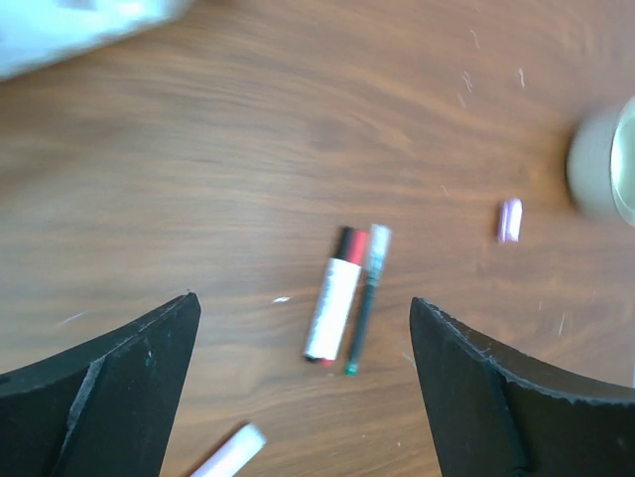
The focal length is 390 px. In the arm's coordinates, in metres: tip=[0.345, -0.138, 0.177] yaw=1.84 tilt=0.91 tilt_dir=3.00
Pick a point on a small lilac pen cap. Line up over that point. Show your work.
Small lilac pen cap: at (512, 208)
Going straight down, the gripper lands at: (210, 266)
Offset right in the picture ≈ 0.329 m
Offset up in the picture ≈ 0.051 m
Picture right, in the arm's axes = (cos(yaw), sin(yaw)) = (cos(1.84), sin(1.84)) = (-0.266, 0.964)
Picture up, in the arm's axes = (-sin(yaw), cos(yaw)) = (-0.964, -0.266)
Move = offset right × picture right + offset up × picture up = 0.329 × (-0.266, 0.964) + 0.051 × (-0.964, -0.266) = (-0.137, 0.304) m
Target = tip + move = (0.345, -0.138) + (-0.137, 0.304) = (0.208, 0.166) m
Distance to move = √((-0.137)² + 0.304²) = 0.333 m
Already lined up (within 0.02 m)? 0.333 ≥ 0.02, so no
